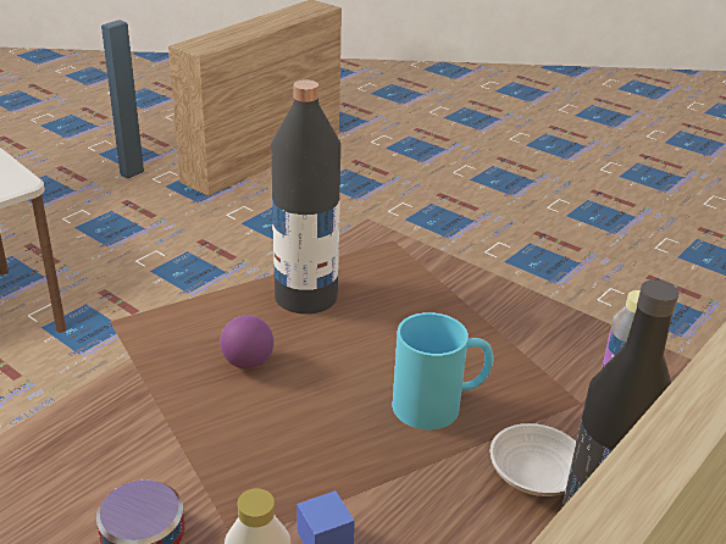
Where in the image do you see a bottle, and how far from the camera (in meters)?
(305,205), 1.131 meters

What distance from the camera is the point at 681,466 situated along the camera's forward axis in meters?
0.25

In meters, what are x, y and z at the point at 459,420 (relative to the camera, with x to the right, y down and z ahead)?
(0.112, 0.173, 1.060)

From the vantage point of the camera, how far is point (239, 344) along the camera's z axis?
3.545 ft

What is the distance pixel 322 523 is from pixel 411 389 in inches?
8.22

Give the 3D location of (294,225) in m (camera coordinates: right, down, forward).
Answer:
(-0.087, -0.060, 1.148)

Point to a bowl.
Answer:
(533, 458)

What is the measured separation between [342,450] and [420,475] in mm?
91

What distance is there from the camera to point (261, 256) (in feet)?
9.35

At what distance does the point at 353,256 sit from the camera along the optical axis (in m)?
1.35

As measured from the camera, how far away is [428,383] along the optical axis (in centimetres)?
100.7

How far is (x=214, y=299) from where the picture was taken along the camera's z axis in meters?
1.24

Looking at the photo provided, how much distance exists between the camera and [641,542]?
8.83 inches

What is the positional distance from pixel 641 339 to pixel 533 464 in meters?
0.28

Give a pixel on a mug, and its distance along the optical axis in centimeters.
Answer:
[433, 375], 100.0 centimeters

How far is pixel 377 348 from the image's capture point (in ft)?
3.83

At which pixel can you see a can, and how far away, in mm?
[140, 521], 870 mm
